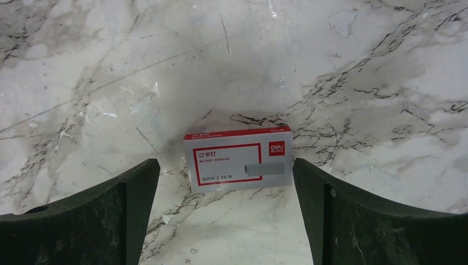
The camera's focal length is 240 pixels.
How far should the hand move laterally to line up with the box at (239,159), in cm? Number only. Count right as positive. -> +0.8
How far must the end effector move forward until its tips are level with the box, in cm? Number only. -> 0.6
